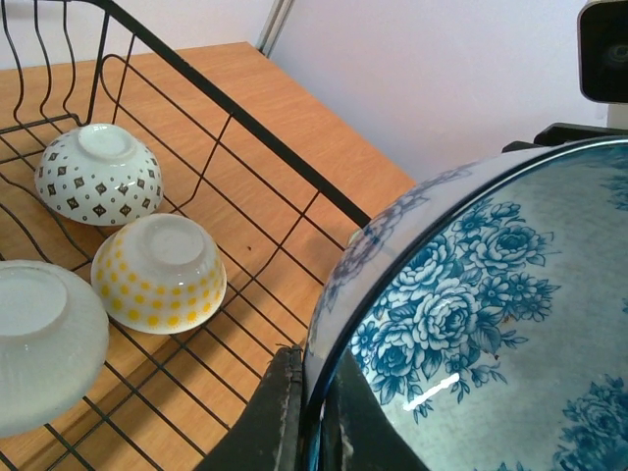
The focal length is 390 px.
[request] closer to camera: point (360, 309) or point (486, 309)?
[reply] point (360, 309)
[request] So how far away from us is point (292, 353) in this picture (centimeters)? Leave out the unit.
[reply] 8.5
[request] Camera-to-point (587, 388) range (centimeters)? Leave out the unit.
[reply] 13.0
